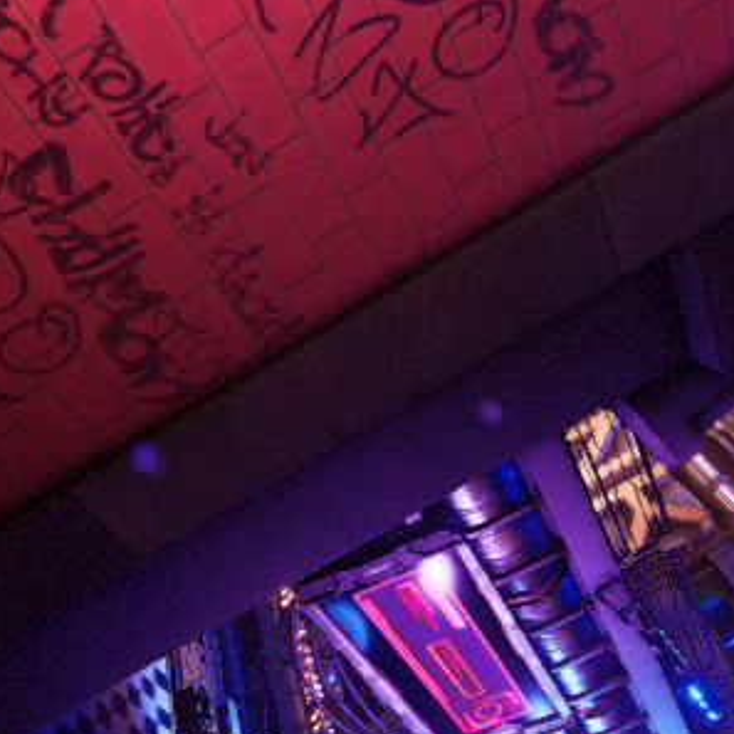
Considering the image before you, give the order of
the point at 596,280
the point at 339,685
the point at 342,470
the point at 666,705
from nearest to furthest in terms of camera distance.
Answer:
the point at 596,280, the point at 342,470, the point at 666,705, the point at 339,685

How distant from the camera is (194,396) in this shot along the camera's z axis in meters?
8.40

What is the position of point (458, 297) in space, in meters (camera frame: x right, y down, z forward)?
(0.94, -0.67, 8.33)

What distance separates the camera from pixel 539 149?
813cm

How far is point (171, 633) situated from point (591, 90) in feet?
29.2

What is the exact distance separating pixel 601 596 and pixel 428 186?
10158 mm

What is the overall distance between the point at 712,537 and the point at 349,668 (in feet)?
51.4

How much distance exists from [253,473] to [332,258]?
99.9 inches

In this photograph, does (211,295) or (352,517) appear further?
(352,517)

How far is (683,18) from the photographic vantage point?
7.88 m

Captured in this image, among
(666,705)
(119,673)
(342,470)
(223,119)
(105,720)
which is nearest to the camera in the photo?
(223,119)

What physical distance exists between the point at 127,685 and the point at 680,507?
21706 millimetres

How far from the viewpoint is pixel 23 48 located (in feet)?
21.2

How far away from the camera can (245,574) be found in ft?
36.2

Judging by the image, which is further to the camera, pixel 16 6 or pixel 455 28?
pixel 455 28

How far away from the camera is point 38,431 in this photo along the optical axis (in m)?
8.09

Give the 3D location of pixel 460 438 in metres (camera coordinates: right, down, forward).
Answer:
(1.28, 1.04, 10.86)

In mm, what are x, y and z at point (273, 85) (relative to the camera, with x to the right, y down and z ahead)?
(-832, -2416, 7123)

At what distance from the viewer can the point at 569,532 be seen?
46.4 ft

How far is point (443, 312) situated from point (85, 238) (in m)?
3.60

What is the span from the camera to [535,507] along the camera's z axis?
13.7 metres

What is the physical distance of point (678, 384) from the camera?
12708 mm
